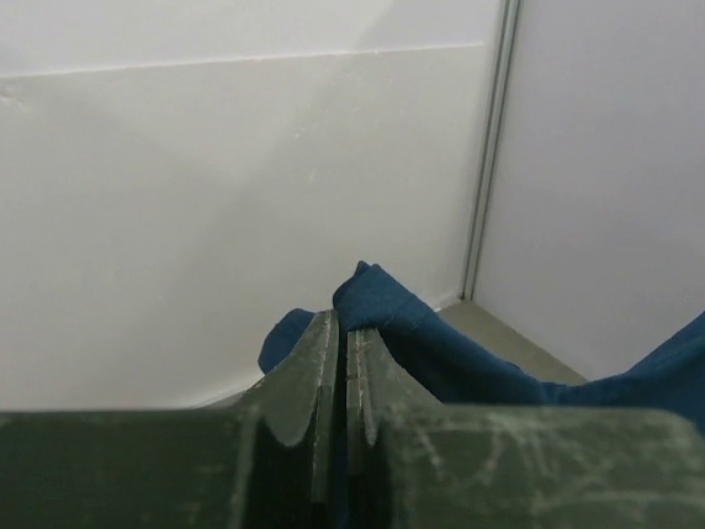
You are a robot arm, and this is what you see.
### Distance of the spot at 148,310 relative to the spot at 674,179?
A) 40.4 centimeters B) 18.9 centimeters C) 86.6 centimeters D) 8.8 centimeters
C) 86.6 centimeters

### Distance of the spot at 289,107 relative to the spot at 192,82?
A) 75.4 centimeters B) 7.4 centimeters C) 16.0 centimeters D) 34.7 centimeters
C) 16.0 centimeters

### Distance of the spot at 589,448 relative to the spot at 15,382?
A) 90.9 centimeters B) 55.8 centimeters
A) 90.9 centimeters

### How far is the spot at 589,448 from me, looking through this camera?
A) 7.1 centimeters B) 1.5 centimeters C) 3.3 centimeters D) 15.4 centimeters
C) 3.3 centimeters

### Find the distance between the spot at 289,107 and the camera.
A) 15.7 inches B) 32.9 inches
B) 32.9 inches

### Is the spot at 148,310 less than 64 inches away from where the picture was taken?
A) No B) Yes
B) Yes

